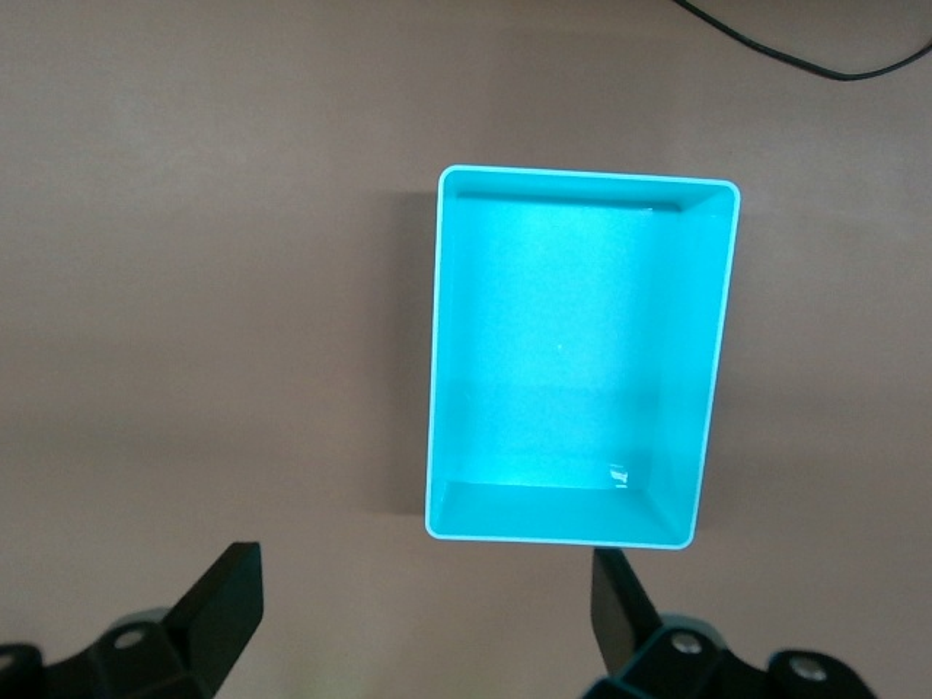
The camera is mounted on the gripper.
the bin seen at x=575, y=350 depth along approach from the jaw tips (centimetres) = 42
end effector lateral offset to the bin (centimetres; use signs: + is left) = -12
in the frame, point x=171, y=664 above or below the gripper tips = below
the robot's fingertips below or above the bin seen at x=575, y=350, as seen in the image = below
